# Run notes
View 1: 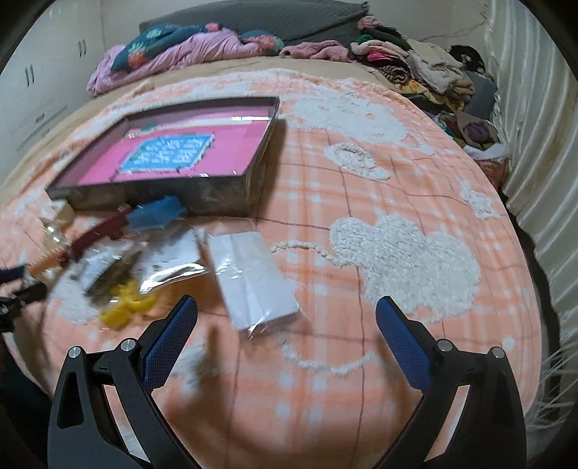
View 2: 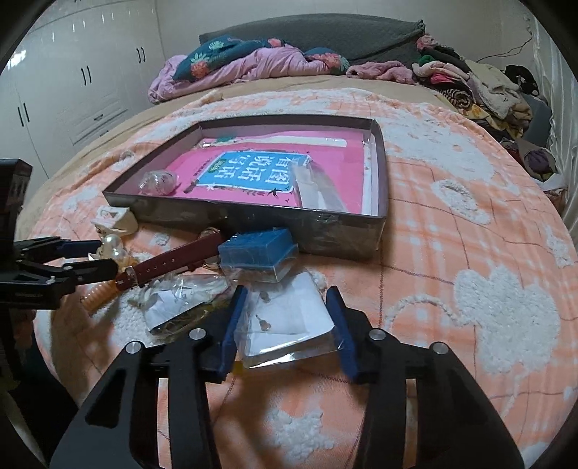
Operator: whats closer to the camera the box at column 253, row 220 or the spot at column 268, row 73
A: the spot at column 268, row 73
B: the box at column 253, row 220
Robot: B: the box at column 253, row 220
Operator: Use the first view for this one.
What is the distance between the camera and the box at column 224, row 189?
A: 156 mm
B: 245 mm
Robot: A: 156 mm
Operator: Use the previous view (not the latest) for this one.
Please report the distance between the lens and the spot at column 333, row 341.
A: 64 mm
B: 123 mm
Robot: B: 123 mm
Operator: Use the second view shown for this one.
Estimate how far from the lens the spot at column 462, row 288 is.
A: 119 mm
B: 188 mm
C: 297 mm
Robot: A: 119 mm
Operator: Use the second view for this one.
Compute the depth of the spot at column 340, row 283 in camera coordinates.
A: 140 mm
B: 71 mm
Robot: A: 140 mm
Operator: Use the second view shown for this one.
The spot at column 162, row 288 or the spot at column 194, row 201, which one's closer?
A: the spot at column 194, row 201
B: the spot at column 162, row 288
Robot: B: the spot at column 162, row 288
